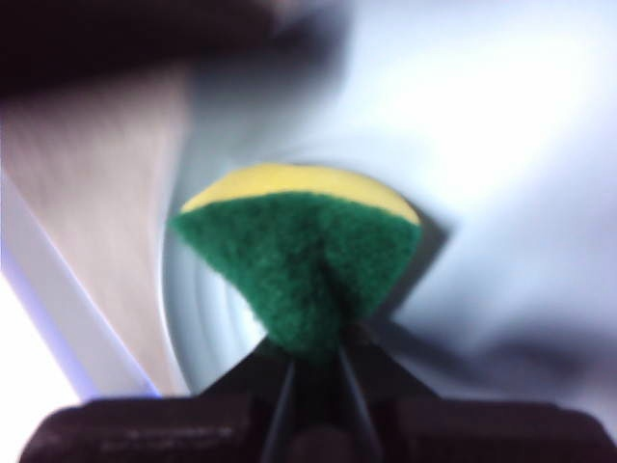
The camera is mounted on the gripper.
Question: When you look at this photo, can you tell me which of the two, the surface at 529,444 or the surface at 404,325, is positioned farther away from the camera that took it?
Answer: The surface at 404,325 is farther.

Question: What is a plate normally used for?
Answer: Serving food

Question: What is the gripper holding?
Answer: A green and yellow sponge

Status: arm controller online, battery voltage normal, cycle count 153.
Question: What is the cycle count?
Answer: The cycle count is 153.

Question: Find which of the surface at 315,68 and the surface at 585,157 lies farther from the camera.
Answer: That would be the surface at 315,68.

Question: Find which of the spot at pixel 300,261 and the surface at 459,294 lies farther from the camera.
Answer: The surface at 459,294 is further away.

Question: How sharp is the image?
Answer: The image is blurry overall, with a softly focused background and overexposed bright areas.

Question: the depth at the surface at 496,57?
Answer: That's 9.8 centimetres.

